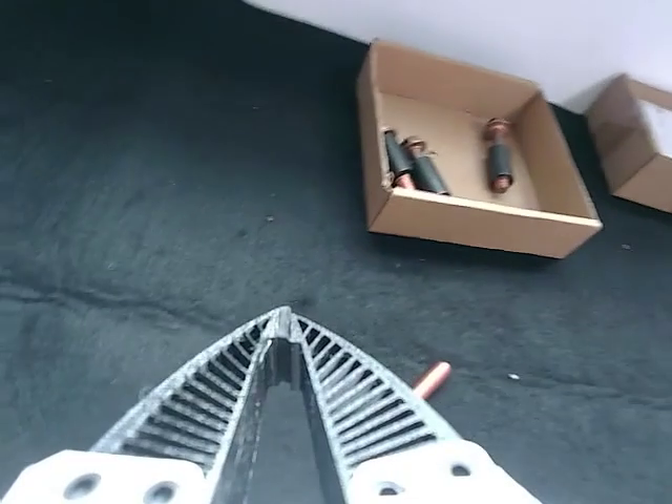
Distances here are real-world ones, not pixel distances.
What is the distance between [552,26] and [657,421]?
1.042 ft

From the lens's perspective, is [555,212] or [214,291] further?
[555,212]

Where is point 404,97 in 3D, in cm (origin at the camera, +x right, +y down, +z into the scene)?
(6.2, -11.9, 37.9)

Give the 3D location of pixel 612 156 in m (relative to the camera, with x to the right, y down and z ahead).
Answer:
(0.242, -0.076, 0.405)

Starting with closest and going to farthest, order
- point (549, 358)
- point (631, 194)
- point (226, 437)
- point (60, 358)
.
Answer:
point (226, 437) < point (60, 358) < point (549, 358) < point (631, 194)

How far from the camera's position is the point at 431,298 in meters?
0.275

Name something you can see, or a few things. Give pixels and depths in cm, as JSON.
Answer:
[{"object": "loose copper bolt", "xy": [431, 377], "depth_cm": 23.7}, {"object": "box", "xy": [474, 227], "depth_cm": 29.7}]

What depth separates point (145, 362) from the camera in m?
0.205

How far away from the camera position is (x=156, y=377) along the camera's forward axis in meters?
0.202

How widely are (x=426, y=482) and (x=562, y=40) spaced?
1.474ft

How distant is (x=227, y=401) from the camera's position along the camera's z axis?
92 millimetres

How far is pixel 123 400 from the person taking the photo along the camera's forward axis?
0.635 feet

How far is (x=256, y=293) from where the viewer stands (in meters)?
0.241

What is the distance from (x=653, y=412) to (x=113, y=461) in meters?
0.316

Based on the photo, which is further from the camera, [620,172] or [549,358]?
[620,172]

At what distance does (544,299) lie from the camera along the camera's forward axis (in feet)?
0.998

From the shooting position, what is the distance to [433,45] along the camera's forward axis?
421mm

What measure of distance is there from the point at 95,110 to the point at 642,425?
364mm
